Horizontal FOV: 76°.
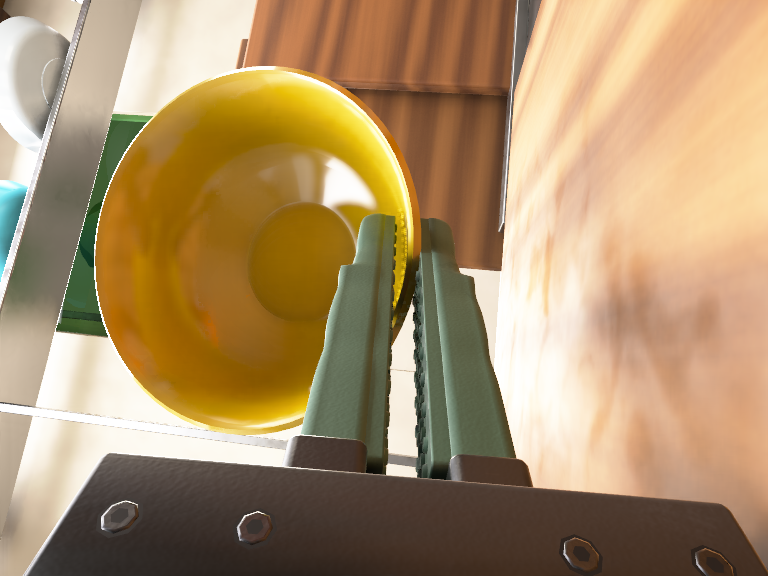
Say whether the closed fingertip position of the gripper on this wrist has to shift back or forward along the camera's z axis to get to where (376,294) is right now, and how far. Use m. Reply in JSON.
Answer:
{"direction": "back", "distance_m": 0.049}

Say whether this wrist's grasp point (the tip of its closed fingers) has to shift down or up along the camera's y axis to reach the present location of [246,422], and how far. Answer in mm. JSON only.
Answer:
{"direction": "down", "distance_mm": 59}

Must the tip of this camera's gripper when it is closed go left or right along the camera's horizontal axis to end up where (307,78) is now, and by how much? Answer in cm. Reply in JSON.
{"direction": "left", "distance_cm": 3.1}

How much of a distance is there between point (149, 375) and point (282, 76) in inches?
4.32

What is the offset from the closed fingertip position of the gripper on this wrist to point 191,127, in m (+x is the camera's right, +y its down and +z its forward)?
(-0.077, -0.042, 0.011)

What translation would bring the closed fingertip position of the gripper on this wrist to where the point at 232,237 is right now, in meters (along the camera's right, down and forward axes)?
(-0.071, -0.004, 0.038)

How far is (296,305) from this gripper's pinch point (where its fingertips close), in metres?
0.058

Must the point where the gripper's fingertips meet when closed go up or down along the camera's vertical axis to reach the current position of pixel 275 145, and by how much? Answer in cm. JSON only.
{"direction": "up", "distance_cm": 3.9}

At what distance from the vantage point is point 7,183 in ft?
5.282

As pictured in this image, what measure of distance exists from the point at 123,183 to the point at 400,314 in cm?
11.4

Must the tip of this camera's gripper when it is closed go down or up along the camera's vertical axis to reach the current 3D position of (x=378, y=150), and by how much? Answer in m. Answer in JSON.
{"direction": "up", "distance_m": 0.027}

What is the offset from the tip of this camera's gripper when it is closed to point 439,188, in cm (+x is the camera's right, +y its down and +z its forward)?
(5.7, -9.8, 39.5)

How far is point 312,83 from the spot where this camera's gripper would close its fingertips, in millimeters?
58

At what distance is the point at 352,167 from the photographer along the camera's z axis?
0.606 feet

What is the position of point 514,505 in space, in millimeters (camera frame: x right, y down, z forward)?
(16, 27, 60)

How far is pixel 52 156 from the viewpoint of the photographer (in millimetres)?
1604

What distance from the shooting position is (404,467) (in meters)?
1.566

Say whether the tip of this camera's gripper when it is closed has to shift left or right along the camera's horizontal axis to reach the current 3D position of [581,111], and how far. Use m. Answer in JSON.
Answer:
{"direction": "right", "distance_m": 0.064}

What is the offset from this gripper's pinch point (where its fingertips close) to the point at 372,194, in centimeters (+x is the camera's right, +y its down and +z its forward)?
(-1.1, -1.8, 1.6)

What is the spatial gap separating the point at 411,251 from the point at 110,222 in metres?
0.113
